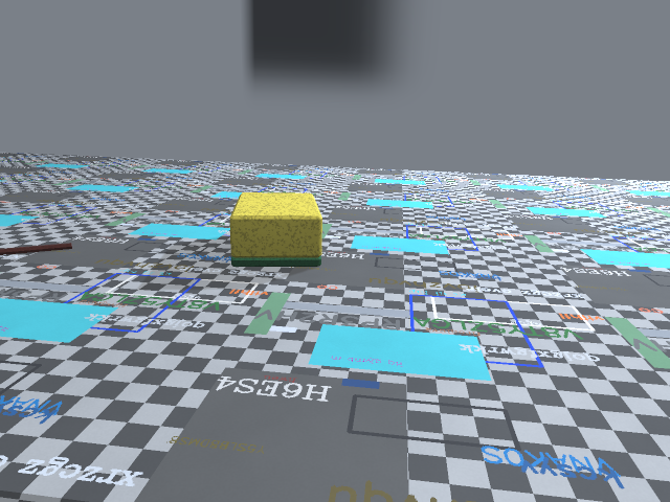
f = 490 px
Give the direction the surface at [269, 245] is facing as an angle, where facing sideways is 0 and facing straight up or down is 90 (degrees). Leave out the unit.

0

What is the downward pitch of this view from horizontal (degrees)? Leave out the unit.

16

